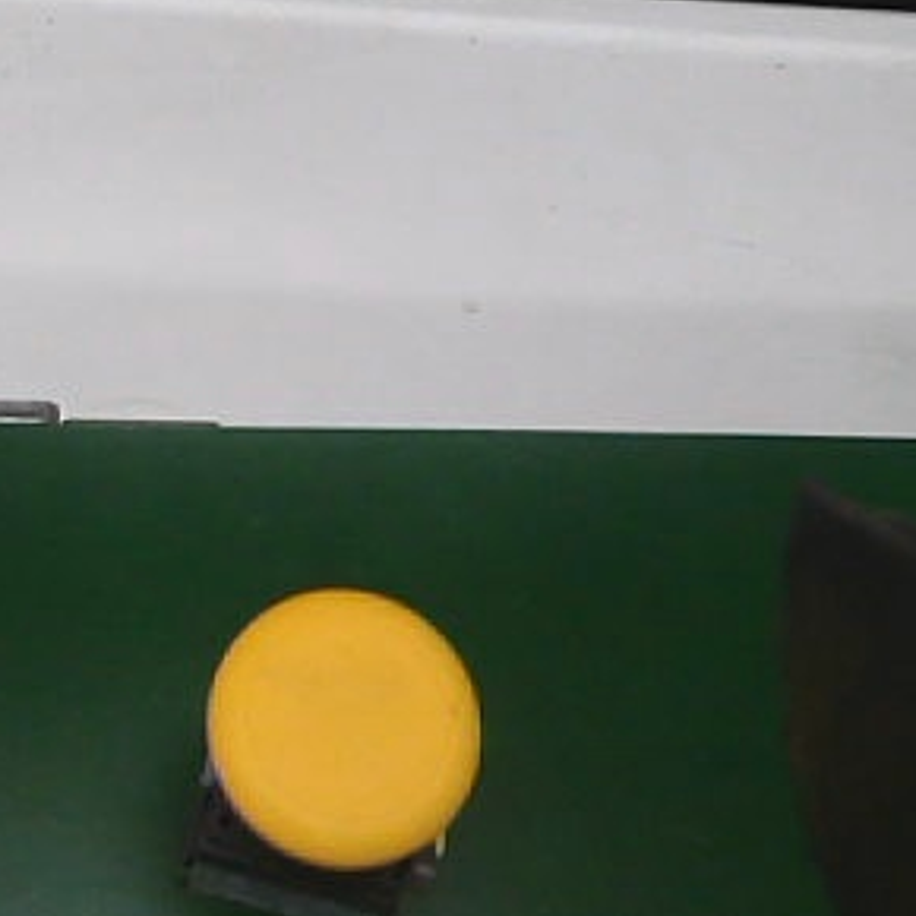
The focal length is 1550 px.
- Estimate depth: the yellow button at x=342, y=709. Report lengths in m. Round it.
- 0.23 metres
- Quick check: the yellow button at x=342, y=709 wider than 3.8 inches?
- No
